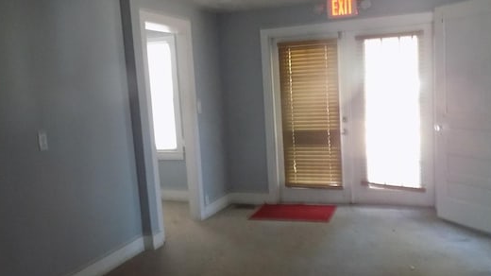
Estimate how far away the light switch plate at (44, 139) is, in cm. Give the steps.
Edges: (42, 130), (44, 151)
True span ≈ 13.9 cm
Span in the image = sqrt((44 - 42)^2 + (151 - 130)^2) = 21 px
Focal length ≈ 470 px
Distance = focal length * true span / span in the image = 470 * 13.9 / 21 = 311.1 cm
